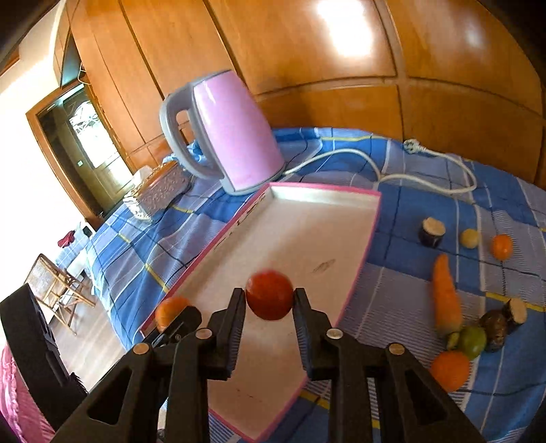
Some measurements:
The z-distance from the camera to the surface at x=112, y=224 is 26.4 inches.
Taking depth into account, the surface at x=166, y=268 and the red tomato at x=269, y=294 are 11.1 inches apart.
The estimated depth of the red tomato at x=269, y=294 from the camera is 4.1 inches.
